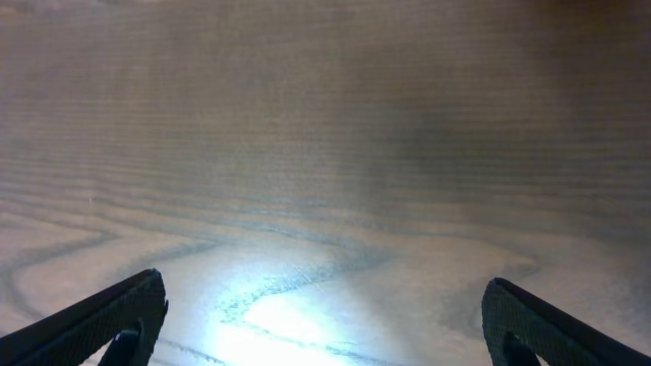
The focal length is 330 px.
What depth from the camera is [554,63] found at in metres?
0.194

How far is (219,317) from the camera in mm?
216

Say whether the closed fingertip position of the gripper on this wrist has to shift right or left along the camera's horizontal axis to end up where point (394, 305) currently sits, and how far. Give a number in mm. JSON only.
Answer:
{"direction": "right", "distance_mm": 43}

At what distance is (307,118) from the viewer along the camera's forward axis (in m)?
0.218

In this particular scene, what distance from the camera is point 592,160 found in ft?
0.606

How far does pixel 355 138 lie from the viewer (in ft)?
0.693

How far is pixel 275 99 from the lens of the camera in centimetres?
22.4

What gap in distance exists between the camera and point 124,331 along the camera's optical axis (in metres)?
0.078

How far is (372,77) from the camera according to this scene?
213mm

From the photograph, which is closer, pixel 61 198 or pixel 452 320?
pixel 452 320

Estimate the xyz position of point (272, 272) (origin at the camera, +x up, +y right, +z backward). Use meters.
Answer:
(-0.059, -0.033, -0.212)

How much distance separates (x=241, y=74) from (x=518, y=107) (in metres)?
0.179

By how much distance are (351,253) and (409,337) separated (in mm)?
59

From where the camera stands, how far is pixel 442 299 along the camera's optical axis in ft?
0.629

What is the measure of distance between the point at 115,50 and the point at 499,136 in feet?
0.927

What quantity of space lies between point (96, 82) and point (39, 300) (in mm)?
169

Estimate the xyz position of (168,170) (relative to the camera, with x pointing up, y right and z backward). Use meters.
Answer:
(0.008, -0.110, -0.234)

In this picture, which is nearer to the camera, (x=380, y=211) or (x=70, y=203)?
(x=380, y=211)

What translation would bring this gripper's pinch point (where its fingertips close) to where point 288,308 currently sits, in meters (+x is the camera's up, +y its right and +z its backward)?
(-0.046, -0.021, -0.113)

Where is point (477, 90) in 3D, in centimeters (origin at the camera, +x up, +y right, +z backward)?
(5.5, 9.4, -20.0)

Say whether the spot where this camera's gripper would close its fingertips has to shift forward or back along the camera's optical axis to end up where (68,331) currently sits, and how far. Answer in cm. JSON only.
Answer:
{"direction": "back", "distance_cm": 3.5}

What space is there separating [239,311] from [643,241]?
23.6 centimetres

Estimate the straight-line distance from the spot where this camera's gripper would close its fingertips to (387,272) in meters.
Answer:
0.113

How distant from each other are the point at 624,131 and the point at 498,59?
79 mm

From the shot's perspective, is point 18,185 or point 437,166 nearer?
point 437,166
